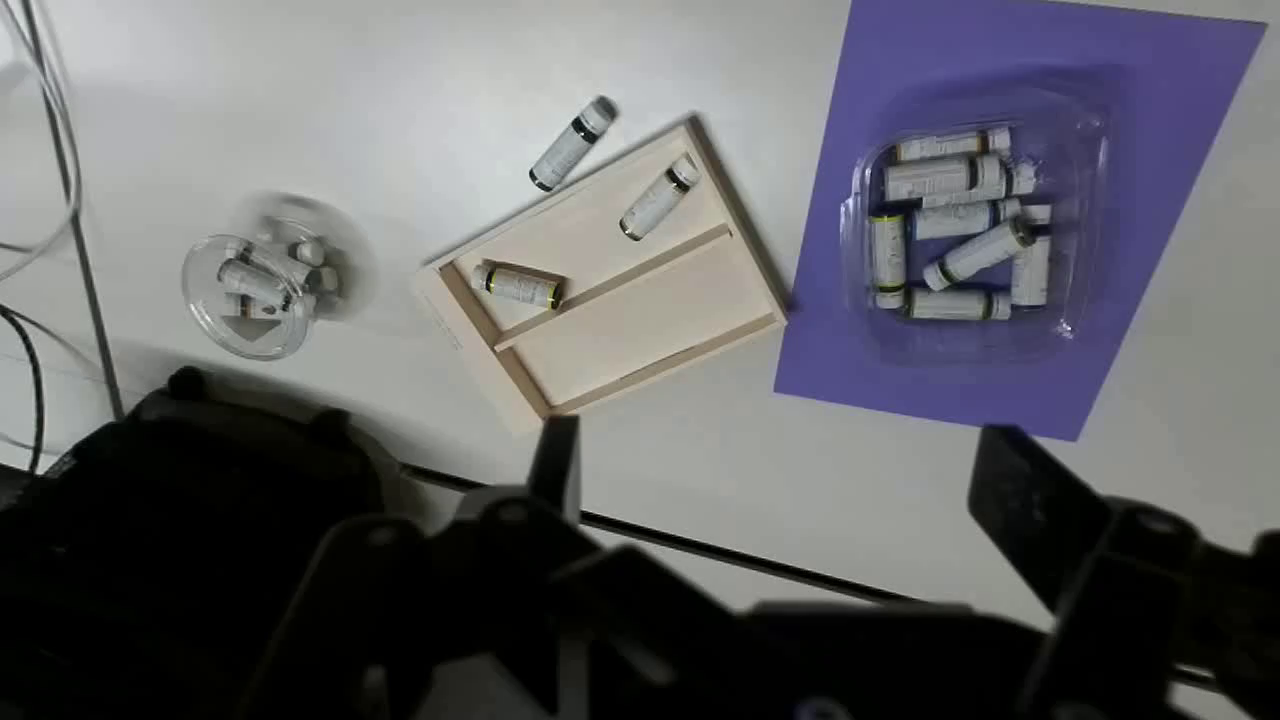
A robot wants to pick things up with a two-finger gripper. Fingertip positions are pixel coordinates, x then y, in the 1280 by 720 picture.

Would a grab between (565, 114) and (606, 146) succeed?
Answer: Yes

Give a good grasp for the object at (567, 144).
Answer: [[564, 117], [603, 149]]

